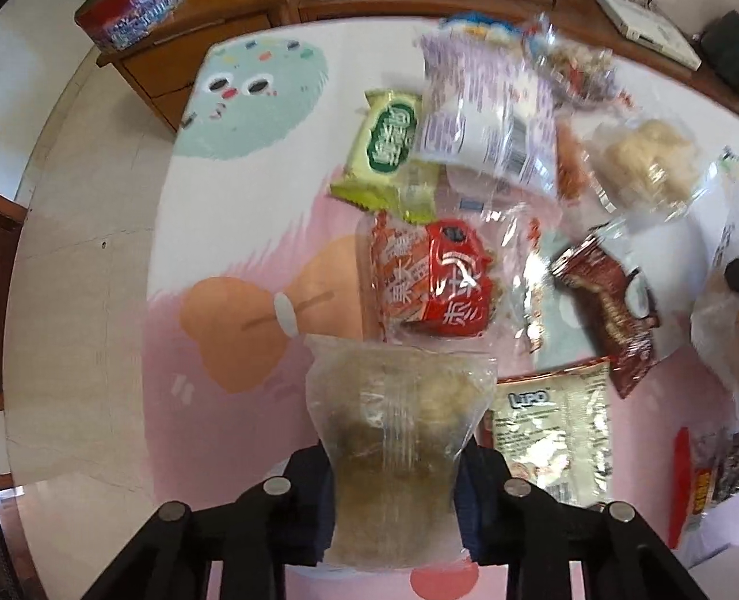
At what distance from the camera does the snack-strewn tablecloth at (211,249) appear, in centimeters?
Around 16.5 centimeters
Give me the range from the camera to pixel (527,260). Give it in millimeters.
Around 148 millimeters
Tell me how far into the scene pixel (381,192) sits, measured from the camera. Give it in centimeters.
Around 15.0 centimeters
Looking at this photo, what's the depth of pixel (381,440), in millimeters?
Around 96 millimeters
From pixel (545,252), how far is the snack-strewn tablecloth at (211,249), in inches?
Around 6.4 inches
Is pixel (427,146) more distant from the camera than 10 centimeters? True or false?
True
